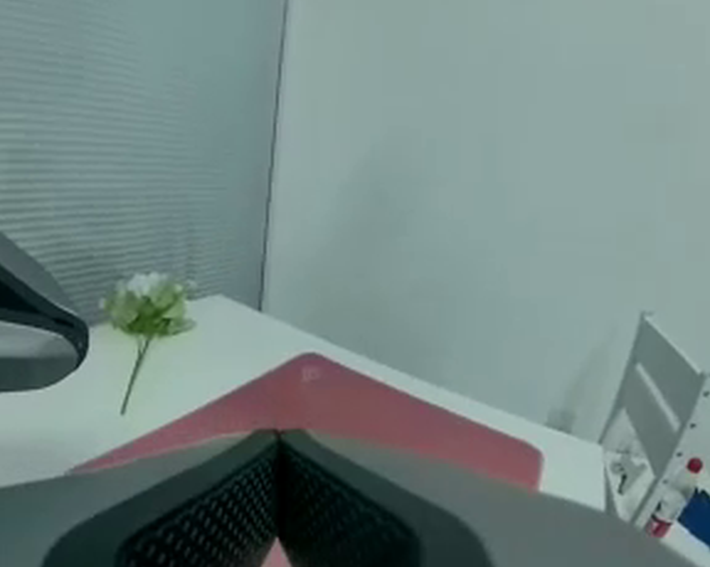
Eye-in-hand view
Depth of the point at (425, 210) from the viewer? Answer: 1.268 meters.
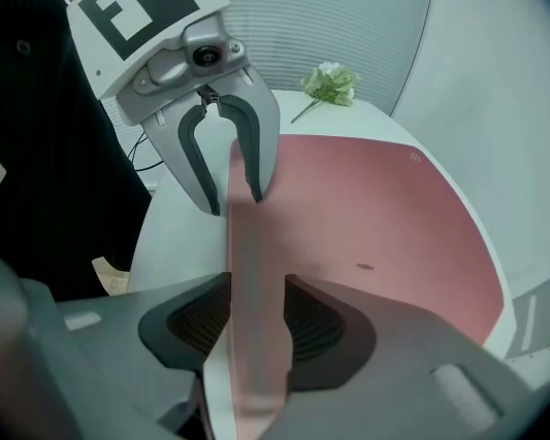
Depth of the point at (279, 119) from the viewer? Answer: 0.105 meters.
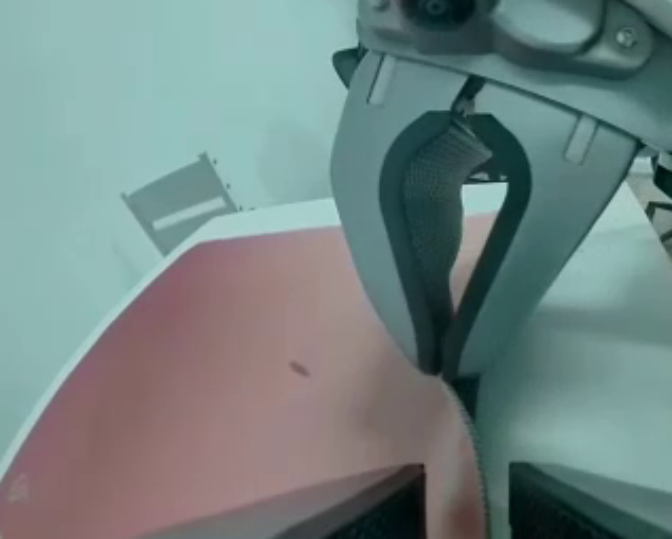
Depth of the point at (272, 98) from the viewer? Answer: 1.683 meters.
